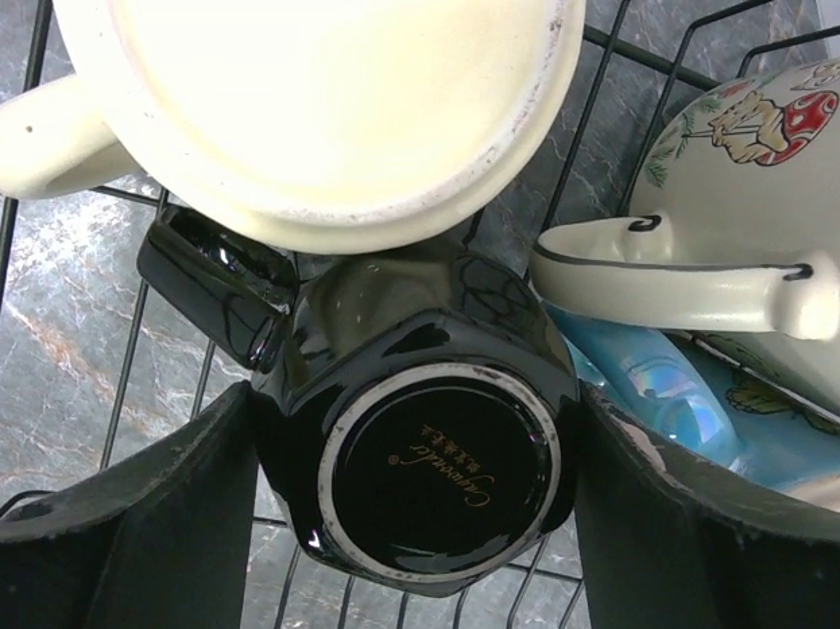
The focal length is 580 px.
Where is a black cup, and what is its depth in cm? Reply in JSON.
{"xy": [418, 411], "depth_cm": 10.8}
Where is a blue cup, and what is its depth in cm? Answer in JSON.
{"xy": [696, 400], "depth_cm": 14.1}
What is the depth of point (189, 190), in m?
0.114
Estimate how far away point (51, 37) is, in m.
0.194
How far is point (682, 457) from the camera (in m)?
0.095
